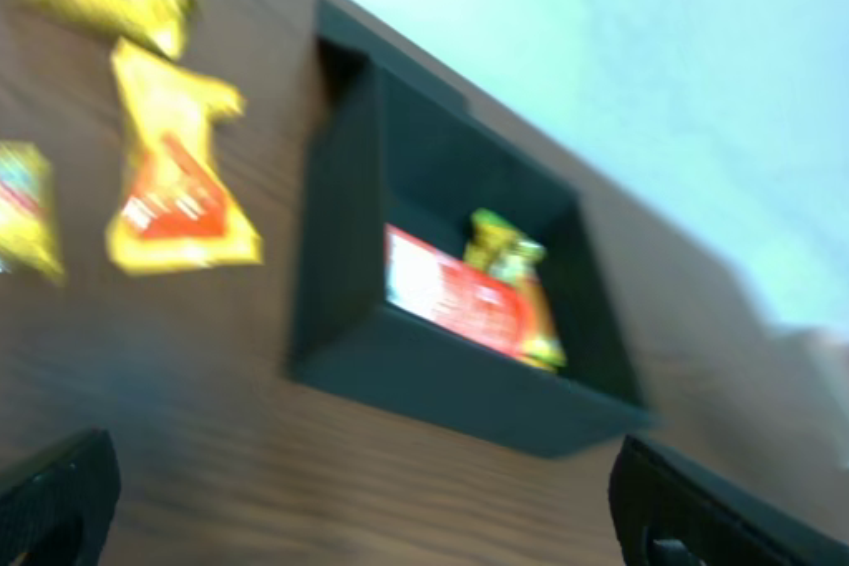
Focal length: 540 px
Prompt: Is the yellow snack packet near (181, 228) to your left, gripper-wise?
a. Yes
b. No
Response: a

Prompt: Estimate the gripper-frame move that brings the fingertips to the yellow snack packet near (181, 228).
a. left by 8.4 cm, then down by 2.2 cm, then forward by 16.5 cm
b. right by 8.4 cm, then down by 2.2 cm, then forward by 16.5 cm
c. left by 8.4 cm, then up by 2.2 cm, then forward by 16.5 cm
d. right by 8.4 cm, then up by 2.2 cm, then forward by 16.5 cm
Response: a

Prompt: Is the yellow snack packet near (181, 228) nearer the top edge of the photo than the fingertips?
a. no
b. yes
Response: b

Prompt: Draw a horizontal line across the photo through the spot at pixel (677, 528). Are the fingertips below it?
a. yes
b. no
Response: b

